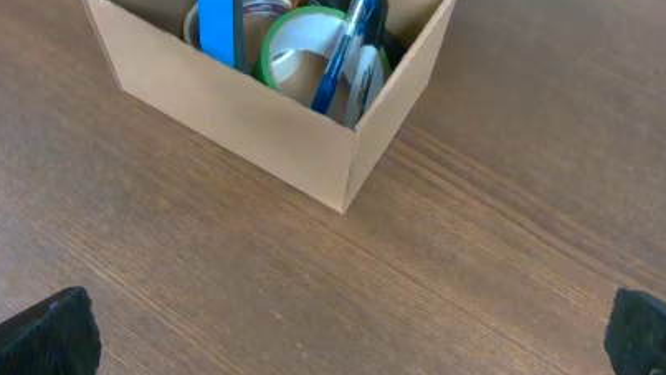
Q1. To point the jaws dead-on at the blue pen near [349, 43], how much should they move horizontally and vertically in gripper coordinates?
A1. You'd move 0.007 metres to the left and 0.032 metres down.

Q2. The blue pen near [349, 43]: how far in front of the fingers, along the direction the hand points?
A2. 0.274 metres.

